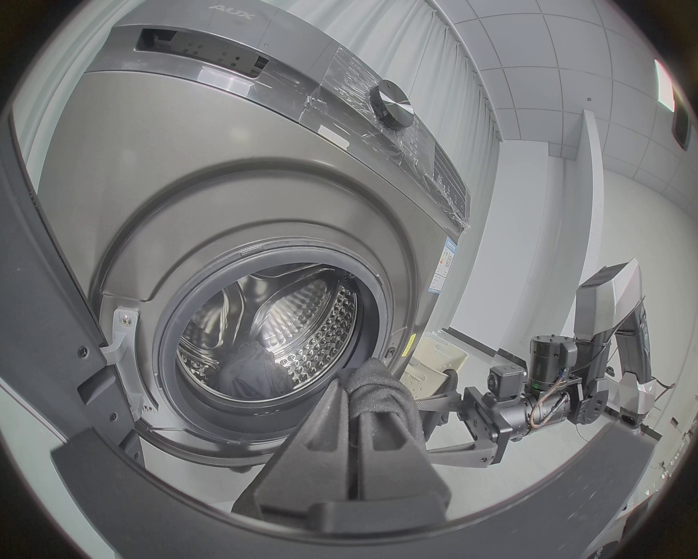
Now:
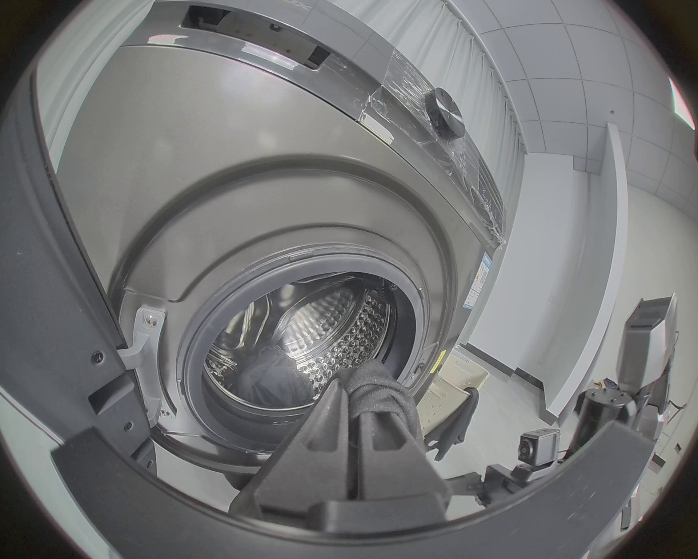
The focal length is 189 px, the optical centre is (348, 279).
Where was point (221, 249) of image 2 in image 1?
[182, 250]
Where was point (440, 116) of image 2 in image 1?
[384, 108]
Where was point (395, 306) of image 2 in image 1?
[360, 295]
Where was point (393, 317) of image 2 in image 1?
[360, 305]
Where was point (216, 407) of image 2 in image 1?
[196, 400]
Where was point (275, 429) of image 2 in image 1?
[256, 421]
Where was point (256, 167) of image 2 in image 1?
[207, 174]
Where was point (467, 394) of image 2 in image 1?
[445, 376]
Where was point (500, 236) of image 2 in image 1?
[462, 221]
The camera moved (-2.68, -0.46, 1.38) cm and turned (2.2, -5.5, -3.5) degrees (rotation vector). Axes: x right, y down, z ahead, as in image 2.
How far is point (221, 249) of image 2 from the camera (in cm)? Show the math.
Same point in image 1: (182, 250)
Lens distortion: too large to triangulate
Depth ≈ 11.4 cm
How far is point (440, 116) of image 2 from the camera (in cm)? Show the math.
Same point in image 1: (384, 108)
Lens distortion: too large to triangulate
Depth ≈ 13.3 cm
